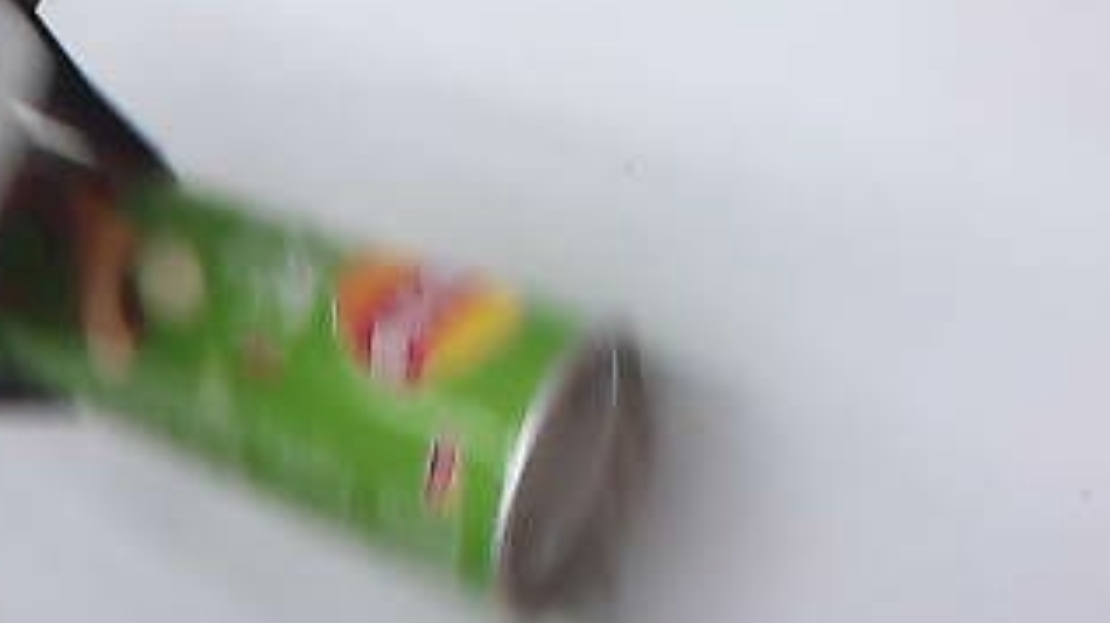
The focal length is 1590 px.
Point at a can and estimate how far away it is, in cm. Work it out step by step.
Position in the image: (446, 414)
Opposite edges: (248, 477), (353, 248)
Apparent span = √((353 - 248)² + (477 - 248)²) = 252 px
Real span ≈ 5.4 cm
Depth = focal length · real span / apparent span = 1590 · 5.4 / 252 = 34.1 cm
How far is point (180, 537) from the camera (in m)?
0.49
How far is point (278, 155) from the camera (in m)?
0.53
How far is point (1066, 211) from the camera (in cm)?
34.7
